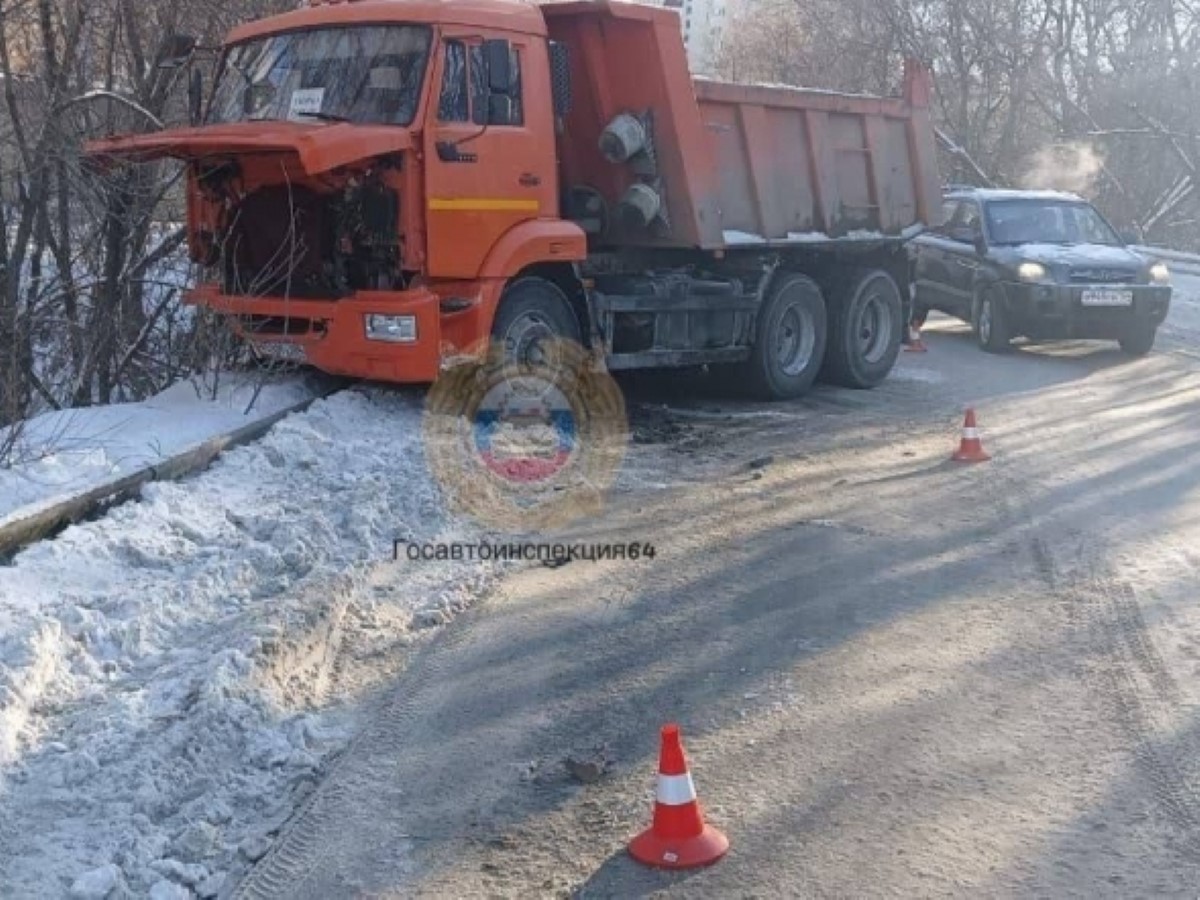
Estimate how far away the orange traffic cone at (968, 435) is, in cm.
946.9
